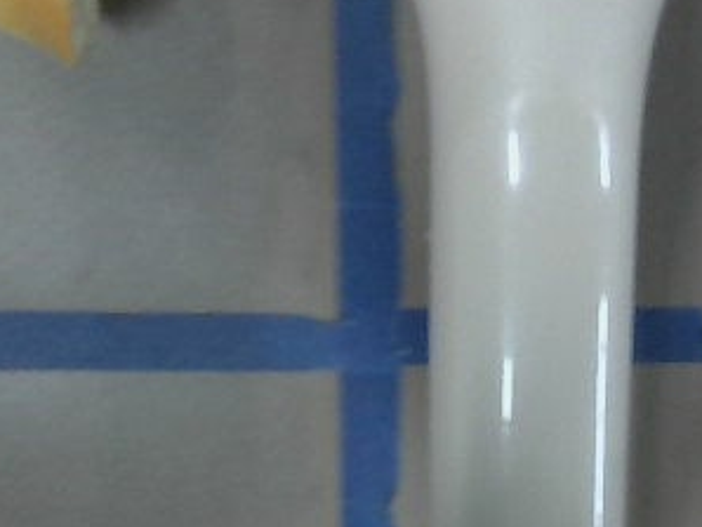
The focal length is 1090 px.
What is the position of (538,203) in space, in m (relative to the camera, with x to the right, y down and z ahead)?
(0.020, -0.006, 0.116)

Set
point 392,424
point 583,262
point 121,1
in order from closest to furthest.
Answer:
point 583,262 < point 121,1 < point 392,424

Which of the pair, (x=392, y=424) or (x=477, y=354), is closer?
(x=477, y=354)

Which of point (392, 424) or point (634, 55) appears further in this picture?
point (392, 424)

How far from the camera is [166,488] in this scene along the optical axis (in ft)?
0.591

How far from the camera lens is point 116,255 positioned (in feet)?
0.546

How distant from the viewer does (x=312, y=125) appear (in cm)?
16.1

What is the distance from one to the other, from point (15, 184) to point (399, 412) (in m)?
0.068

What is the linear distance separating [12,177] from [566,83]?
8.6 centimetres

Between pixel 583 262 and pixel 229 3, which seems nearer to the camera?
pixel 583 262

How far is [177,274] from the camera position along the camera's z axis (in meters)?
0.168

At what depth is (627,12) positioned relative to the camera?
11.5 cm

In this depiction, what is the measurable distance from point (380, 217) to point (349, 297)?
0.014 metres

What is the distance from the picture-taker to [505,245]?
4.60 inches

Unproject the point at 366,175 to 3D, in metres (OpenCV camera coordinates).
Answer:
(0.002, -0.013, 0.164)

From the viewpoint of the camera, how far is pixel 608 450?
0.394ft

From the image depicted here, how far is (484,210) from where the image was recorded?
118mm

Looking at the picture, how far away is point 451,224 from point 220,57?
0.173 ft

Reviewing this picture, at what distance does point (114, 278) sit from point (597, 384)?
0.264 feet

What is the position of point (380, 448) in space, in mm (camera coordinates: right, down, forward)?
(5, 31, 179)

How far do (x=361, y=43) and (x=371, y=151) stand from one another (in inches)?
0.61

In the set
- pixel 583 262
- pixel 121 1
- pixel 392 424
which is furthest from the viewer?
pixel 392 424

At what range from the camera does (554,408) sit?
118 mm
